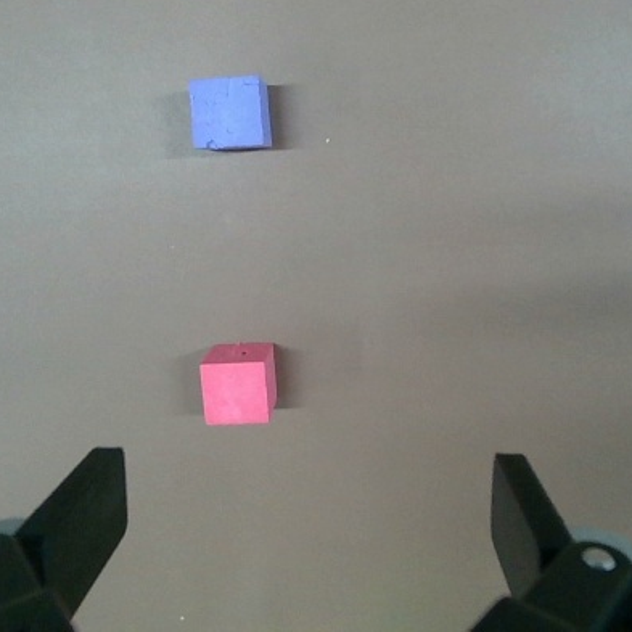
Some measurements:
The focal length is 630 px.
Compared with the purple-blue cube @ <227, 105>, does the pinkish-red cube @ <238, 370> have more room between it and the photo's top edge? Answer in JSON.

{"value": "yes"}

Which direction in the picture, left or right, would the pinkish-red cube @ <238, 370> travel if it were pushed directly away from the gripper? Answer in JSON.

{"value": "left"}

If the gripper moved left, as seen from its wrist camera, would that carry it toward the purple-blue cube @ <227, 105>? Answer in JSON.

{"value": "yes"}

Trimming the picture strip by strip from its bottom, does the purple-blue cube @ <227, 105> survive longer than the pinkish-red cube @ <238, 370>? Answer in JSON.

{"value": "yes"}

